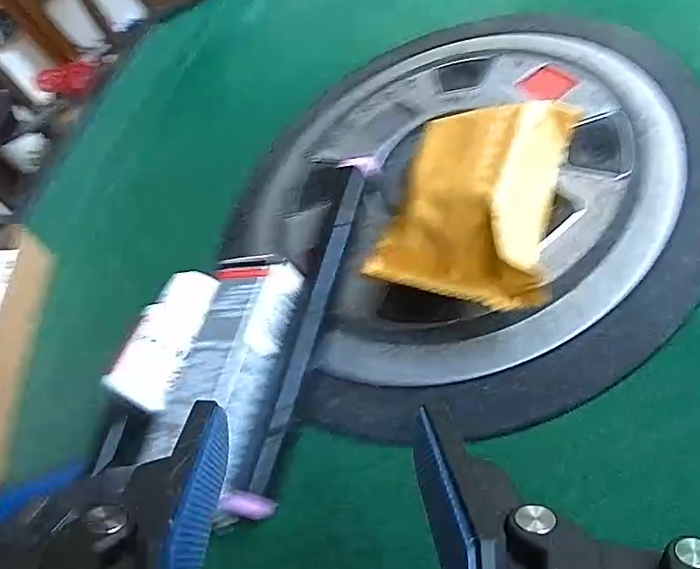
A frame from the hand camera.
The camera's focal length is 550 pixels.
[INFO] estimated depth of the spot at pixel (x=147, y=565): 6.5 cm
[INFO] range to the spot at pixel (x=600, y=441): 14.0 cm
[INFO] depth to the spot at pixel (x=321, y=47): 35.7 cm
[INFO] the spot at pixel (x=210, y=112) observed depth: 37.9 cm
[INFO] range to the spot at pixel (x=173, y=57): 50.4 cm
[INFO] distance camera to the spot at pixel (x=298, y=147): 29.2 cm
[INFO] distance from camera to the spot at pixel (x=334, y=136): 28.0 cm
